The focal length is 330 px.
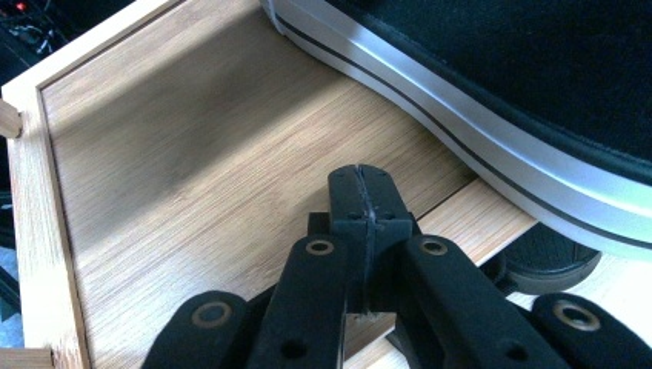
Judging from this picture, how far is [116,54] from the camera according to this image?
0.193 meters

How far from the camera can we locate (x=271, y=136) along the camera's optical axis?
0.456 feet

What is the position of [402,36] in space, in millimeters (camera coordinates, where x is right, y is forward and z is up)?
(25, 108, 48)

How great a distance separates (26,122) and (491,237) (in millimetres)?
236

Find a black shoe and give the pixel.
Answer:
[538,76]

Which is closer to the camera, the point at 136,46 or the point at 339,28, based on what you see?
the point at 339,28

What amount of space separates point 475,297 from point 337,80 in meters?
0.109

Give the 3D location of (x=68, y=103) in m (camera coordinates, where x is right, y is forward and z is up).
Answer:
(-0.144, 0.185, 0.045)

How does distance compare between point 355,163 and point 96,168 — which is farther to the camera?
point 96,168

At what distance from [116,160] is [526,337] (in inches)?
6.73

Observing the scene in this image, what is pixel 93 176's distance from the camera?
0.156m

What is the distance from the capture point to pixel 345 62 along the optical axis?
0.134 m

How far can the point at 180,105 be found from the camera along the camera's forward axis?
16.1 cm

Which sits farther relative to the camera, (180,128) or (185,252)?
(180,128)

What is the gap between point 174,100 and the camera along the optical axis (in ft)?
0.538

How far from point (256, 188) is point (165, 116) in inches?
2.70

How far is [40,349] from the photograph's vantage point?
0.369 ft

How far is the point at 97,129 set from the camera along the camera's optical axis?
0.555 ft
